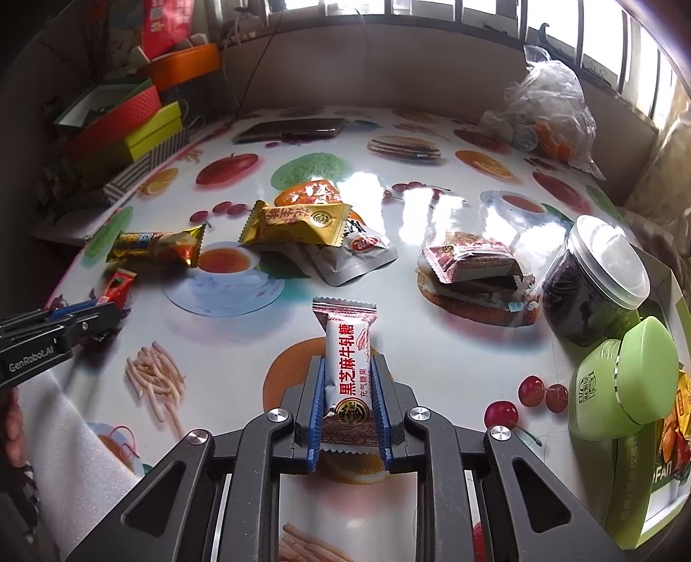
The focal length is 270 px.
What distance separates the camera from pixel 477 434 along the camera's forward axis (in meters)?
0.070

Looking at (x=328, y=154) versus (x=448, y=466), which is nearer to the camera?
(x=448, y=466)

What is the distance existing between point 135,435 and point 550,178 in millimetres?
520

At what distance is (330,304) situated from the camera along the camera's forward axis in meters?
0.135

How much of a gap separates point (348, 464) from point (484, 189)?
26.9cm

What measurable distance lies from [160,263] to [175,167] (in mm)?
238

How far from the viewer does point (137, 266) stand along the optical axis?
0.618 ft

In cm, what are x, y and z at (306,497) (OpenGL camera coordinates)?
(-1.7, -9.2, -9.4)

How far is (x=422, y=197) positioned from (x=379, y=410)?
0.196m

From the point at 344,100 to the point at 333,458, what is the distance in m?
0.608

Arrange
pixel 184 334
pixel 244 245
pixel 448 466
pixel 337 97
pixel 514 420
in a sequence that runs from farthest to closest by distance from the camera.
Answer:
1. pixel 337 97
2. pixel 244 245
3. pixel 184 334
4. pixel 514 420
5. pixel 448 466

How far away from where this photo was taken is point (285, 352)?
13.8 cm

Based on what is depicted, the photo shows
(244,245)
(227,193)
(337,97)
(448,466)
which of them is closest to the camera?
(448,466)

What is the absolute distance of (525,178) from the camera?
0.852ft

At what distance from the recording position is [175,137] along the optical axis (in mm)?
379

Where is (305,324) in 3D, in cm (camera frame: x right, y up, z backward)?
(-2.1, -1.7, -14.9)

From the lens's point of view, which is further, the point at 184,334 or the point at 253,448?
the point at 184,334

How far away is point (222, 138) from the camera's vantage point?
373 millimetres

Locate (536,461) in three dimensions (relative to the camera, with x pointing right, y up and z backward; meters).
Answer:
(0.055, -0.047, -0.049)

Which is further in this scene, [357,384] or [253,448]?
[357,384]

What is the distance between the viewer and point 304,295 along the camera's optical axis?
16.1 centimetres

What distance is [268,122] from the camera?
1.247 feet

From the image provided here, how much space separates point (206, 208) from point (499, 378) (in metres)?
0.281
